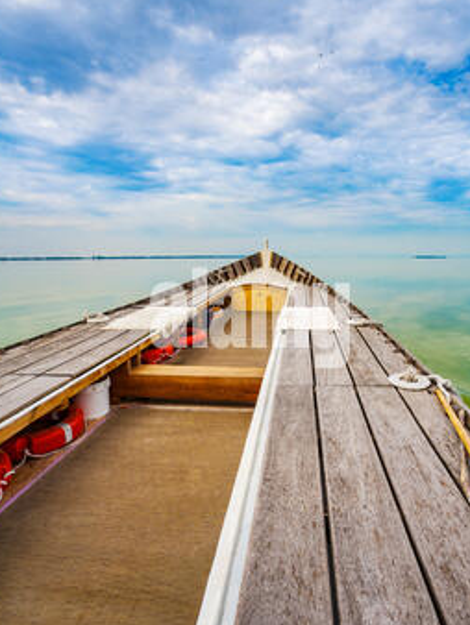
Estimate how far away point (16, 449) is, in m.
3.088
